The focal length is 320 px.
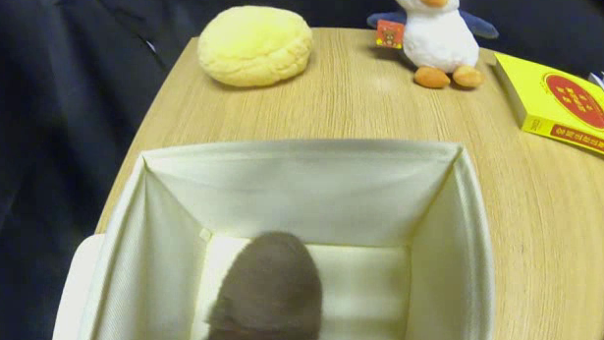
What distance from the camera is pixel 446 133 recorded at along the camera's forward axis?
0.384 m

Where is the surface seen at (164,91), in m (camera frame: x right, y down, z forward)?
(-0.225, -0.167, 0.515)

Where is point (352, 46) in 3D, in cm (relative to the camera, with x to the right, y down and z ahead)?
(9.5, -24.1, 50.8)

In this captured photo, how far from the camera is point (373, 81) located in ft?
1.477

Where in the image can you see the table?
(563, 219)

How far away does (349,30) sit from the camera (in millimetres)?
542

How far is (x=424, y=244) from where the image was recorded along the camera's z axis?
0.229 metres

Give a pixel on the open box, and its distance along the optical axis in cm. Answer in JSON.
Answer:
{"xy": [469, 268], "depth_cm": 14.0}

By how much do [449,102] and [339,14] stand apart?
1.162ft

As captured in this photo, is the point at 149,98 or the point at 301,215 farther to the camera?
the point at 149,98

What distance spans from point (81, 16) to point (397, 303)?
881 millimetres

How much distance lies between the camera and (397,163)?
178 mm

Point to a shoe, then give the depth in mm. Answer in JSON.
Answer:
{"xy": [265, 308], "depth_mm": 237}

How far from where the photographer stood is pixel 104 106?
2.426 ft

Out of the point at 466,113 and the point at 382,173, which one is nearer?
the point at 382,173

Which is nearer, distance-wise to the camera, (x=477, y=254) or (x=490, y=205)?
(x=477, y=254)

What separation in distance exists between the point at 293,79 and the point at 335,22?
0.290 meters

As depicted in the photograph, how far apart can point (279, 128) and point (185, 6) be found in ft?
1.912

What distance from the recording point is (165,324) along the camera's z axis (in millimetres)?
209

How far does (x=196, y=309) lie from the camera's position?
0.270 metres
